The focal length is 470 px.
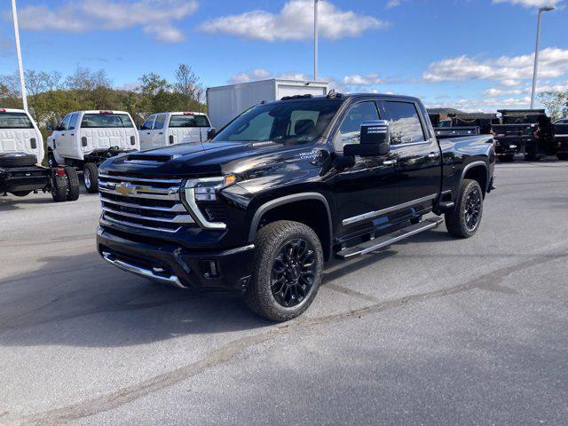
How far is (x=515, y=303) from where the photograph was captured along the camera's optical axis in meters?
4.33

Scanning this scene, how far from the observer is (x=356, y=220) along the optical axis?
462 centimetres

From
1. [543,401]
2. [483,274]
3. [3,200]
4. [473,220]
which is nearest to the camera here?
[543,401]

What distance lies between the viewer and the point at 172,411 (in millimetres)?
2814

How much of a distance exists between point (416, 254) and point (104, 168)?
3.86 meters

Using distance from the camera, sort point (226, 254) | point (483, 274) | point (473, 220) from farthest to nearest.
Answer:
point (473, 220), point (483, 274), point (226, 254)

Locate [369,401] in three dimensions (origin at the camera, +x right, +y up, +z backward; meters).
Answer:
(0.52, -1.15, -2.87)

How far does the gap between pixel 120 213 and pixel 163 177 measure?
76cm

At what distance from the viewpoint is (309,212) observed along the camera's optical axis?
170 inches

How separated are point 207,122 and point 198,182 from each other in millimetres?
13486

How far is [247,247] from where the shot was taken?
362cm

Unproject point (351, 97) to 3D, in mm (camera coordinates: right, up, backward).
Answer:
(680, 1176, -4801)

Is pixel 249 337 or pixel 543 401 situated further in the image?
pixel 249 337

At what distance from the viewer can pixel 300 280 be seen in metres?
4.09

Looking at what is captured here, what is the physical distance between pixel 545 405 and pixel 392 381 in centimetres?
89

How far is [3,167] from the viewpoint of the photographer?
9.61 m

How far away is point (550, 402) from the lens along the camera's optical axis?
2820mm

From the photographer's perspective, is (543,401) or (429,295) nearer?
(543,401)

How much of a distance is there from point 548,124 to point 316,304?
19.1 metres

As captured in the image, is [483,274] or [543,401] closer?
[543,401]

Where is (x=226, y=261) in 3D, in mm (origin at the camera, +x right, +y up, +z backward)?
(-423, -358, -3496)

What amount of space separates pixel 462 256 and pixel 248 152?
3375 millimetres

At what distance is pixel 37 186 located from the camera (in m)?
9.95
